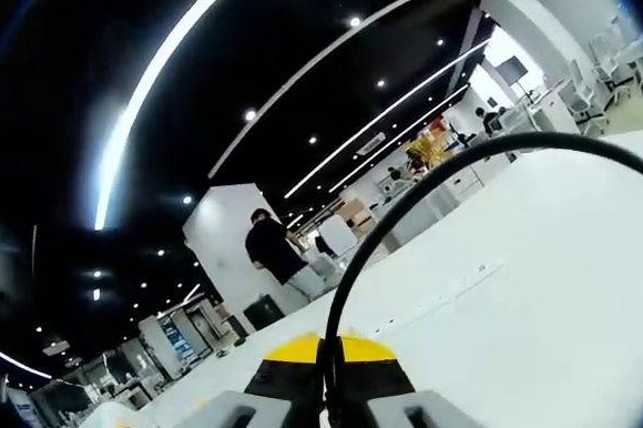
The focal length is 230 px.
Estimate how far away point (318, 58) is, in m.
2.141
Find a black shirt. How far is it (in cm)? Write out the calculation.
Pixel: (269, 247)
Opposite edges: (252, 227), (296, 272)
Span in the image = √((296 - 252)² + (272 - 227)²) = 63 px
Actual span ≈ 68.1 cm
Depth = focal length × actual span / span in the image = 230 × 68.1 / 63 = 248.6 cm
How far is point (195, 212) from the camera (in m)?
3.001
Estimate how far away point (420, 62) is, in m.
3.645
